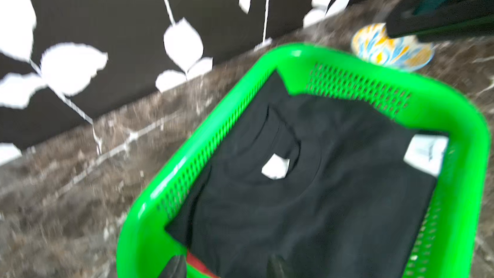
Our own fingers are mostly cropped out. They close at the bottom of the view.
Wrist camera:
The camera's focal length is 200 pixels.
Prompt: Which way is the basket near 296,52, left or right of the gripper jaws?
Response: Right.

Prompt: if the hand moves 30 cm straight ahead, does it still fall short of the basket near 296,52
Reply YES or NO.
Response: NO.

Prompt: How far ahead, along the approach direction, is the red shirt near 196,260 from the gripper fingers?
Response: Roughly 96 mm.

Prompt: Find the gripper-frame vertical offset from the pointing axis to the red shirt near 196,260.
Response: Down 129 mm.

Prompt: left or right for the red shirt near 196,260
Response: Left.

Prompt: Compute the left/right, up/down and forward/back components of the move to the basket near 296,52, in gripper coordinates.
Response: Right 101 mm, up 78 mm and forward 252 mm.

